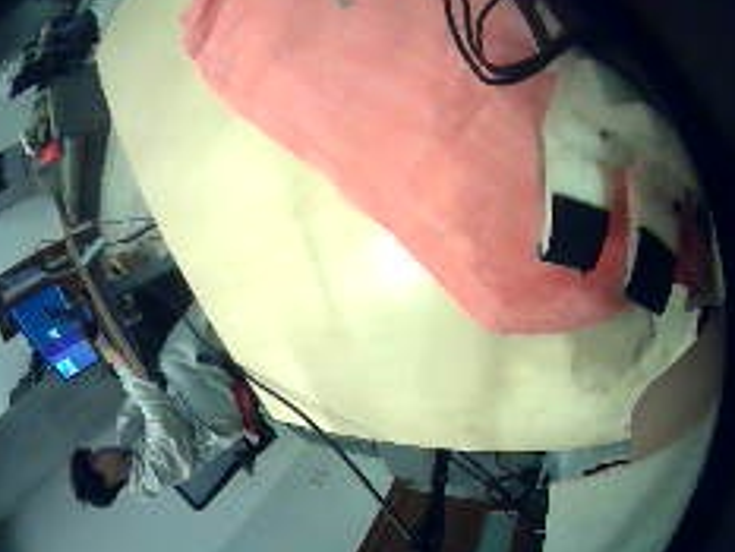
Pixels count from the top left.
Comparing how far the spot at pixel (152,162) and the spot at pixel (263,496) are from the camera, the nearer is the spot at pixel (152,162).
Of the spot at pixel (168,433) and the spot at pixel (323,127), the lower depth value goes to the spot at pixel (323,127).
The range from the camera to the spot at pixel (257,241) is 185 millimeters.
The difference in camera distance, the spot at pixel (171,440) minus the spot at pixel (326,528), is -343 millimeters.
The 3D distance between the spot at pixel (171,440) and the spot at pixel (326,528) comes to 1102 millimeters.
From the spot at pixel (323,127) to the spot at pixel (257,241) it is 109 millimeters.
